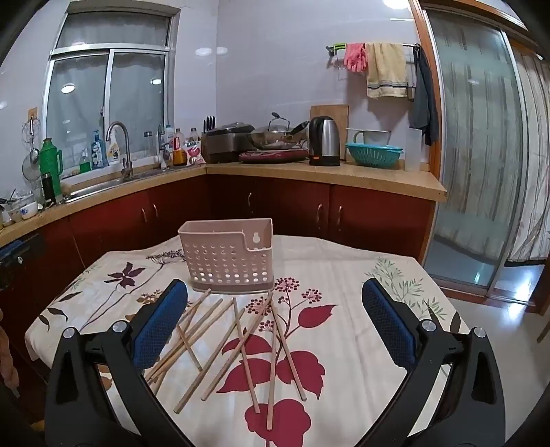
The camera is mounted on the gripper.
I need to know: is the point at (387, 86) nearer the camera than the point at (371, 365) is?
No

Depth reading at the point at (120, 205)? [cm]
75.0 cm

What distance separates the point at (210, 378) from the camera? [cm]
23.9 cm

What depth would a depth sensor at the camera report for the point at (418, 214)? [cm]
58.7 cm

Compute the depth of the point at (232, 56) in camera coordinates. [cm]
140.0 cm

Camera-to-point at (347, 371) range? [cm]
24.5 cm

